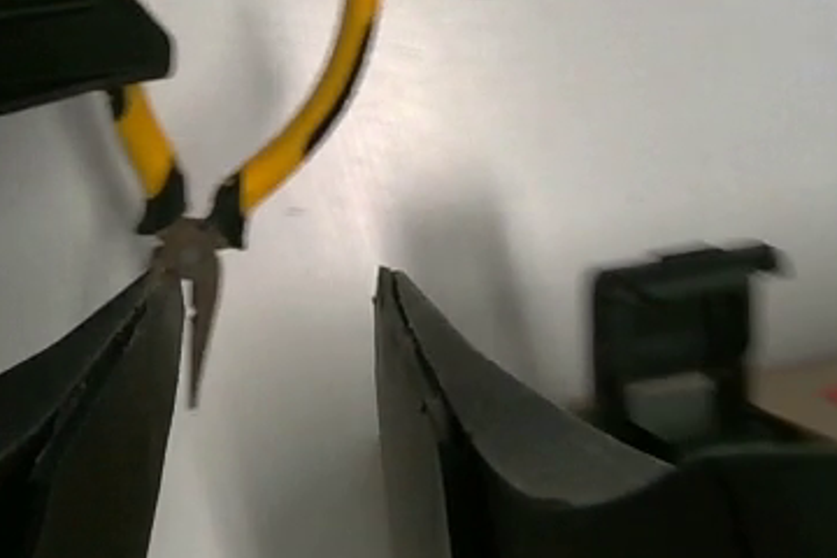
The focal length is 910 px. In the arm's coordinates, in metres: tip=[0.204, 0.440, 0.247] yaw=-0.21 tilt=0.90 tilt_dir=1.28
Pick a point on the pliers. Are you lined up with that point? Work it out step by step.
Pliers: at (187, 242)
Where the gripper would land if lowered vertically: (250, 241)
Gap right in the picture ≈ -0.020 m
Gap up in the picture ≈ -0.001 m
Picture right, in the arm's axes = (cos(yaw), sin(yaw)) = (cos(-0.21), sin(-0.21)) = (0.978, -0.208)
Picture up, in the arm's axes = (-sin(yaw), cos(yaw)) = (0.208, 0.978)
Move = gap right · picture right + gap up · picture up = -0.020 · (0.978, -0.208) + (-0.001) · (0.208, 0.978) = (-0.020, 0.003) m
Target = tip + move = (0.204, 0.440) + (-0.020, 0.003) = (0.184, 0.443) m
Length of the move = √((-0.020)² + 0.003²) = 0.02022 m
Lined up (within 0.02 m)? 0.02022 ≥ 0.02, so no
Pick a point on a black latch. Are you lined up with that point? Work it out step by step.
Black latch: at (673, 315)
Where the gripper would land if lowered vertically: (250, 241)
Gap right in the picture ≈ 0.117 m
Gap up in the picture ≈ -0.018 m
Picture right, in the arm's axes = (cos(yaw), sin(yaw)) = (cos(-0.21), sin(-0.21)) = (0.978, -0.208)
Picture up, in the arm's axes = (-sin(yaw), cos(yaw)) = (0.208, 0.978)
Move = gap right · picture right + gap up · picture up = 0.117 · (0.978, -0.208) + (-0.018) · (0.208, 0.978) = (0.111, -0.042) m
Target = tip + move = (0.204, 0.440) + (0.111, -0.042) = (0.315, 0.398) m
Length of the move = √(0.111² + (-0.042)²) = 0.119 m
Lined up (within 0.02 m)? 0.119 ≥ 0.02, so no
